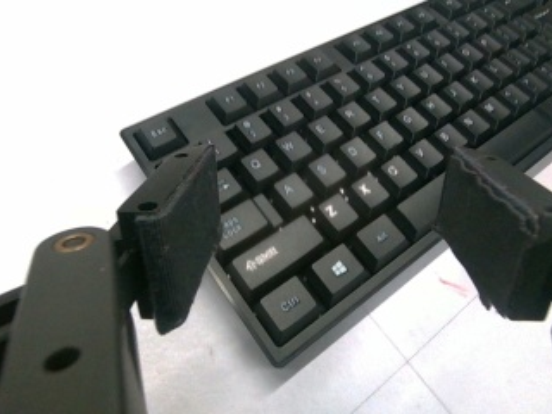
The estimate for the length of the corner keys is 36 mm.
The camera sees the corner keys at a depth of 149 mm.
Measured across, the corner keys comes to 15 mm.
